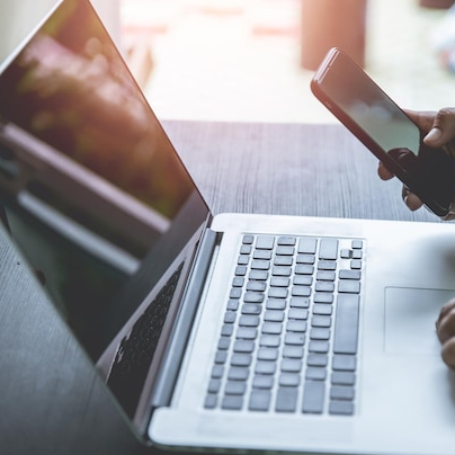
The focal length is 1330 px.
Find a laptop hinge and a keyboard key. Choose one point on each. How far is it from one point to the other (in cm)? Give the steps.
Laptop hinge: at (185, 319), depth ≈ 168.9 cm
Keyboard key: at (346, 323), depth ≈ 170.2 cm
Difference in the image plane ≈ 20.5 cm
Depth difference = 170.2 - 168.9 = 1.3 cm
Distance = sqrt(difference in the image plane^2 + depth difference^2) = sqrt(20.5^2 + 1.3^2) = 20.5 cm
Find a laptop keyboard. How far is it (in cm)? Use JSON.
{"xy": [290, 327], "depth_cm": 168.0}
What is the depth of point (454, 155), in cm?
203.5
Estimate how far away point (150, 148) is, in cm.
183.4
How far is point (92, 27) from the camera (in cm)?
178.2
